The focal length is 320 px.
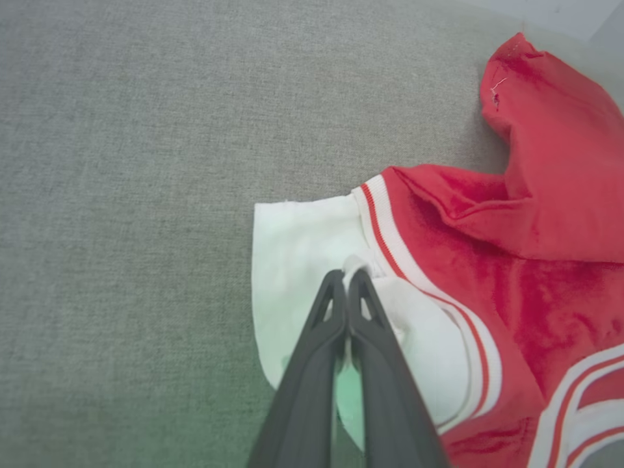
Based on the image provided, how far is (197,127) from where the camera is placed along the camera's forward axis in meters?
0.171

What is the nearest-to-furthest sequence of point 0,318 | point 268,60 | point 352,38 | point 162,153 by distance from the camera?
point 0,318 < point 162,153 < point 268,60 < point 352,38

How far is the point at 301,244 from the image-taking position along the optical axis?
14.0cm

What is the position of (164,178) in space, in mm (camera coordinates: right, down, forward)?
(-67, -26, 157)

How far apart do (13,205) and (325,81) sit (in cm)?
16.5

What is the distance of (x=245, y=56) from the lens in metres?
0.199

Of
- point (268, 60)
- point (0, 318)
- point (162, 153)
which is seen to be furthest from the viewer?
point (268, 60)

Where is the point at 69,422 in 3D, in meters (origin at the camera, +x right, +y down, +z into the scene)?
(-0.088, 0.068, 0.119)

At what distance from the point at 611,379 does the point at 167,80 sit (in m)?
0.286

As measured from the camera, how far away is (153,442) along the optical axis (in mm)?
120

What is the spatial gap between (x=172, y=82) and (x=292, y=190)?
0.090 m

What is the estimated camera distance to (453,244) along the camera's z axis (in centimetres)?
14.8

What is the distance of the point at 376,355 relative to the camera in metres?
0.068

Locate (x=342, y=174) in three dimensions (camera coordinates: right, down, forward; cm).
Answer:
(1.7, -3.2, 17.0)

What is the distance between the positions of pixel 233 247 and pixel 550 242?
15.4cm

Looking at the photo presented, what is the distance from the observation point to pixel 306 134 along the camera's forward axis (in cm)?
17.8

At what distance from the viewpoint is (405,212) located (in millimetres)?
151

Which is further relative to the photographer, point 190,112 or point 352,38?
point 352,38

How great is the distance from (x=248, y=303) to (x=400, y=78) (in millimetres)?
172

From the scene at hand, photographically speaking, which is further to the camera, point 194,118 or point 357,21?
point 357,21

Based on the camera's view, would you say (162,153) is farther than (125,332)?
Yes

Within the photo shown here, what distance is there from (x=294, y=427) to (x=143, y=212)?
125 millimetres

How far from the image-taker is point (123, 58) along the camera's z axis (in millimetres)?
187
